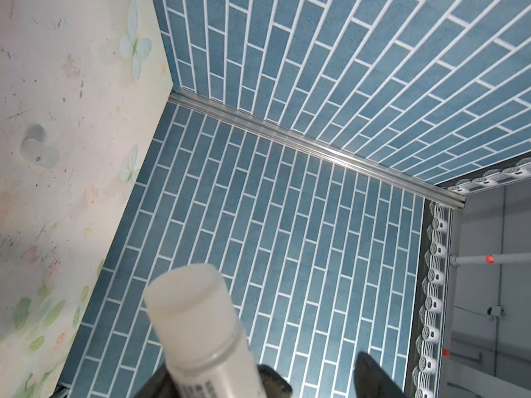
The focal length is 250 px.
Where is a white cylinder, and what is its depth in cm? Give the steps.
Pixel: (207, 322)
Edge pixels: (166, 365), (245, 338)
Apparent size = √((245 − 166)² + (365 − 338)²) = 83 px
Real size ≈ 2.3 cm
Depth = focal length × real size / apparent size = 250 × 2.3 / 83 = 6.9 cm
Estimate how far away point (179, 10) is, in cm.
48.4
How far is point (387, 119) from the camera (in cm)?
60.1
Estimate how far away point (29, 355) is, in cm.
40.1
